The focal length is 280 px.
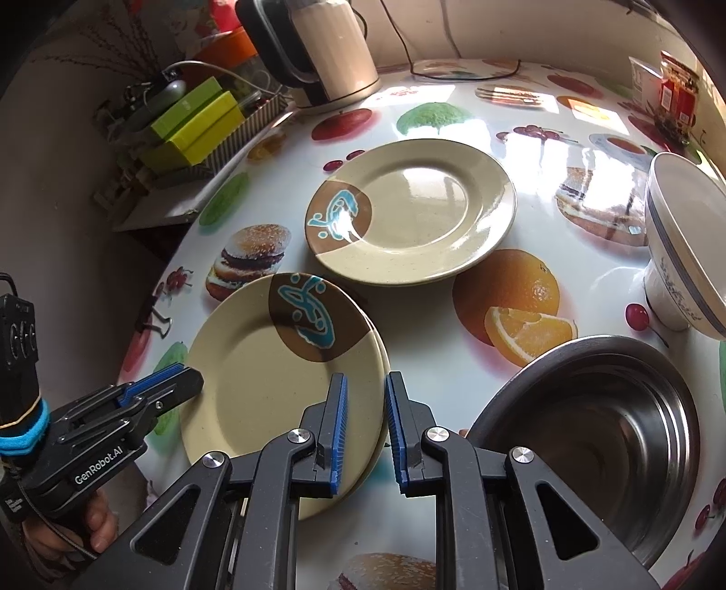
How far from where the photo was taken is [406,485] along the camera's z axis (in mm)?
64

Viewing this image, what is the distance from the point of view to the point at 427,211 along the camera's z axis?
0.589ft

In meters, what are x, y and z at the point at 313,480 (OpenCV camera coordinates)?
(-0.013, 0.047, 0.064)

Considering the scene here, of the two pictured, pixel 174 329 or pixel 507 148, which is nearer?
pixel 507 148

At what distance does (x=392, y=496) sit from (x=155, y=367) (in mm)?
249

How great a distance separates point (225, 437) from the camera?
0.144 metres

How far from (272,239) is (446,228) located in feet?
0.487

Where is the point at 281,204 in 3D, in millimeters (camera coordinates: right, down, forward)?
(-79, -101, 252)

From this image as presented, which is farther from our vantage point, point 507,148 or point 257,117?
point 257,117

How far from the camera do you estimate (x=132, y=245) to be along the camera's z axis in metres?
0.741

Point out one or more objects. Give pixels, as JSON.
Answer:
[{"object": "cream kettle", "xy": [322, 49]}, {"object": "steel bowl", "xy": [590, 427]}]

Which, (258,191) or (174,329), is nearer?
(174,329)

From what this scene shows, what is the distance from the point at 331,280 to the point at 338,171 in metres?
0.102

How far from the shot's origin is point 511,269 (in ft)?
0.489

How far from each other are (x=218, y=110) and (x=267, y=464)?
0.543 meters

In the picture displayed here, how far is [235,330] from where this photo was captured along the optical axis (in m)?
0.170

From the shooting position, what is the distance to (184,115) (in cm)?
32.9

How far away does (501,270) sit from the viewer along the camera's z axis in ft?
0.496
